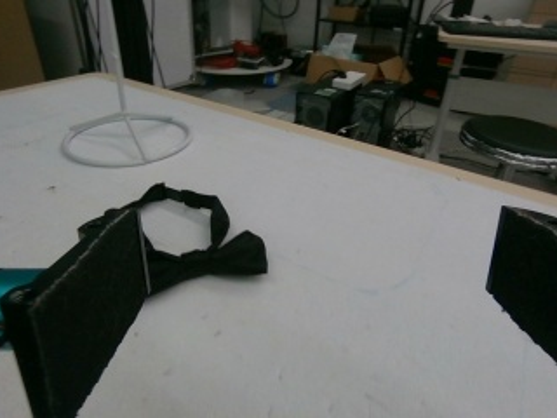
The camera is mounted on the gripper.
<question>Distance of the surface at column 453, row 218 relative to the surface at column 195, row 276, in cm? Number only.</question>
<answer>21.6</answer>
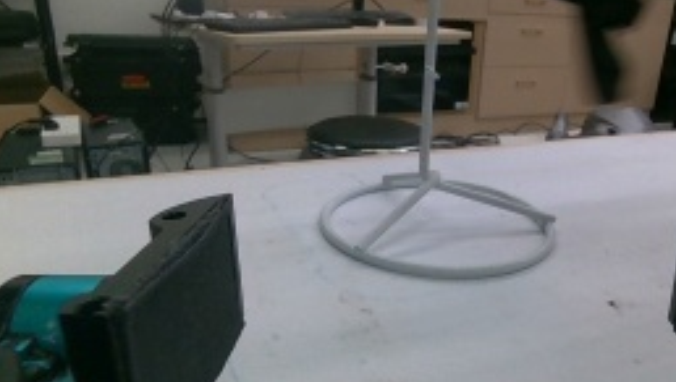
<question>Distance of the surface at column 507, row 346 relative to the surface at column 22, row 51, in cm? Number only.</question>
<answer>299.1</answer>
